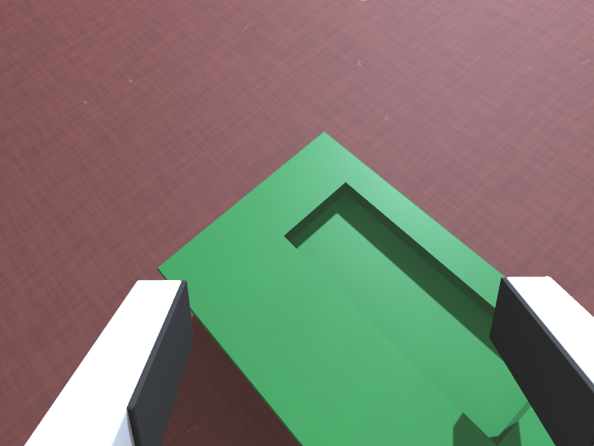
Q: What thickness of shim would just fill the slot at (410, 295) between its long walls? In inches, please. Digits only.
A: 1.0
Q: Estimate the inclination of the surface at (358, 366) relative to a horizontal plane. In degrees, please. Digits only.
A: 0
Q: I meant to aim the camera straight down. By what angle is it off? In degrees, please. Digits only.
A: 27
